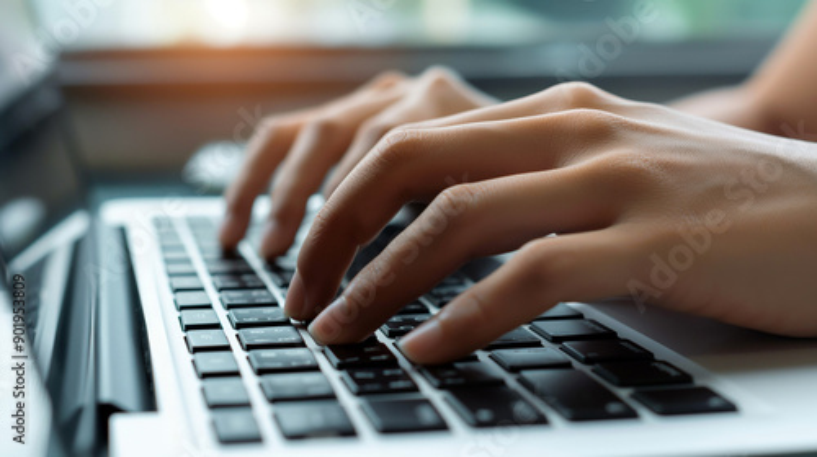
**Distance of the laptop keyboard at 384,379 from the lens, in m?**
approximately 0.282 metres

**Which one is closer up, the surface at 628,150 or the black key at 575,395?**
the black key at 575,395

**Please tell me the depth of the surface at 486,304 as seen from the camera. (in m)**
approximately 0.291 metres

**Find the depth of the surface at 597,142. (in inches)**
approximately 12.8 inches

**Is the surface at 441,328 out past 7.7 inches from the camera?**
yes

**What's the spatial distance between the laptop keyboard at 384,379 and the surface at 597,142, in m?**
approximately 0.082 metres

